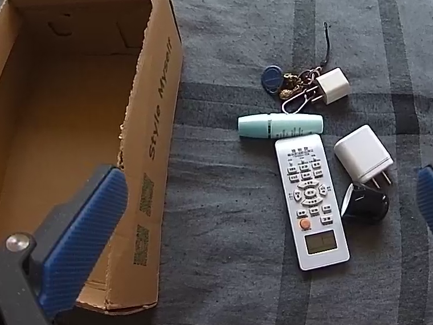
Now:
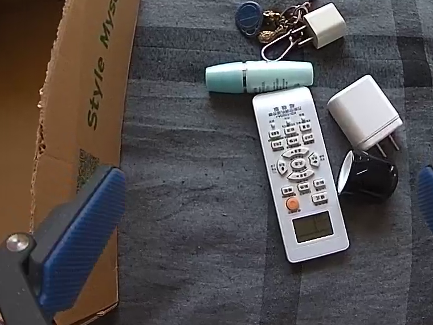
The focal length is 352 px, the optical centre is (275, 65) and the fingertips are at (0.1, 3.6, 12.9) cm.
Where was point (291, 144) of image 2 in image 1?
[304, 178]
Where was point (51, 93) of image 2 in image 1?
[129, 128]
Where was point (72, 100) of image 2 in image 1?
[142, 136]
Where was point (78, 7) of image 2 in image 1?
[146, 65]
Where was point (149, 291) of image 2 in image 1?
[185, 293]
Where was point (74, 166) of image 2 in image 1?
[140, 185]
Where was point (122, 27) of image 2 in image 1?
[171, 82]
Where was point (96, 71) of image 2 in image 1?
[155, 116]
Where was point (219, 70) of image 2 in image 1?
[249, 120]
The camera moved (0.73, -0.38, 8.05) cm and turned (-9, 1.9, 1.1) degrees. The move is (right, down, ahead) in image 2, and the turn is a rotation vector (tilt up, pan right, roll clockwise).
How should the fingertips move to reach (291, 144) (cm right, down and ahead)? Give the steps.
Same point in image 1: (304, 178)
Lens distortion: too large to triangulate
Depth ~ 26.1 cm
Right of the camera = (x - centre x) * depth / focal length = (291 - 275) * 26.1 / 352 = 1.2 cm
Down from the camera = (y - centre y) * depth / focal length = (144 - 65) * 26.1 / 352 = 5.9 cm
Offset = (right, down, depth) - fingertips = (1.2, 5.9, 26.1) - (0.1, 3.6, 12.9) = (1.1, 2.3, 13.2) cm
Would closing now pinch that exact spot? no
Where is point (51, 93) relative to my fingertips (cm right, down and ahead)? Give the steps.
Same point in image 1: (129, 128)
Lens distortion: too large to triangulate
Depth ~ 16.7 cm
Right of the camera ~ -12.5 cm
Down from the camera ~ 1.5 cm
Offset = (right, down, depth) - fingertips = (-12.5, 1.5, 16.7) - (0.1, 3.6, 12.9) = (-12.6, -2.1, 3.8) cm
Would closing now pinch that exact spot? no
